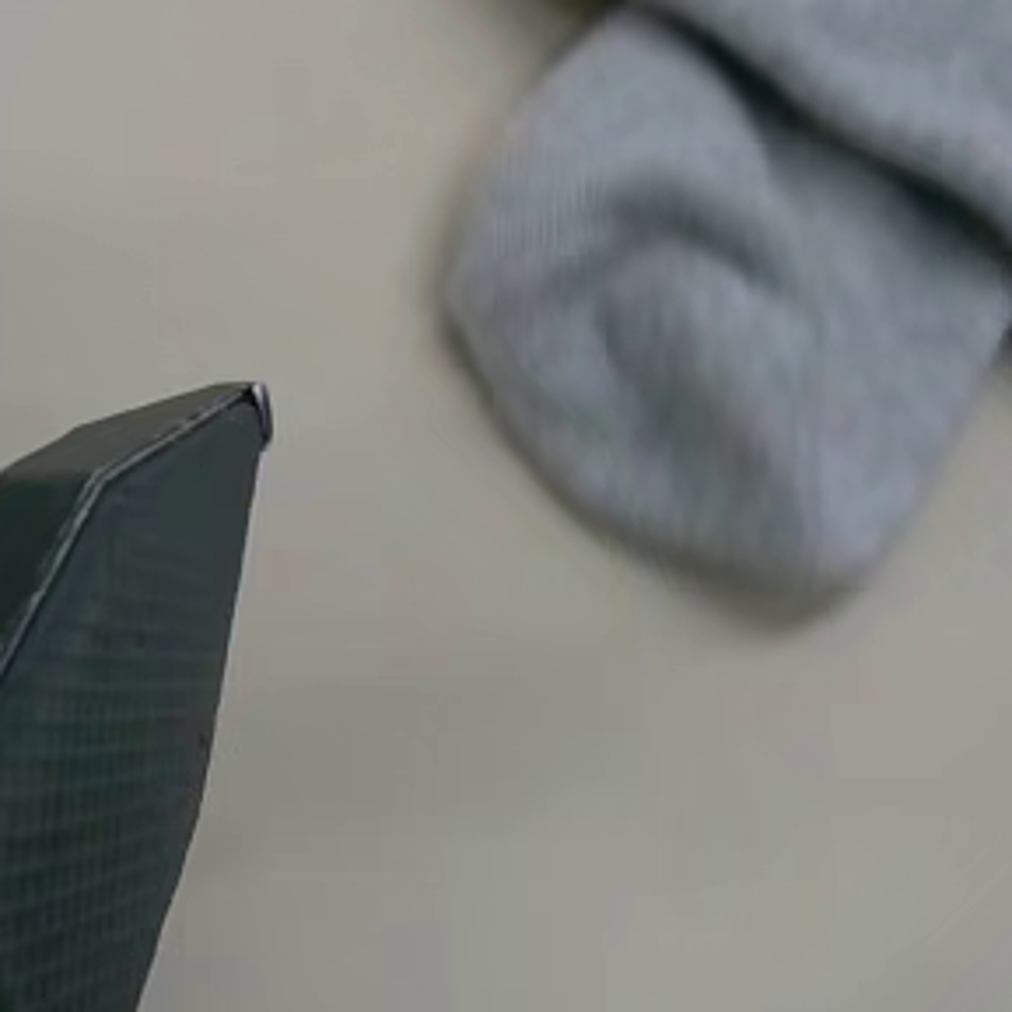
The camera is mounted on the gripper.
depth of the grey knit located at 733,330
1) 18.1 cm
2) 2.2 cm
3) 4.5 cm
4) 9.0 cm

1)

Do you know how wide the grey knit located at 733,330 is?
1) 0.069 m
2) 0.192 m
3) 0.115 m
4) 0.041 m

1)

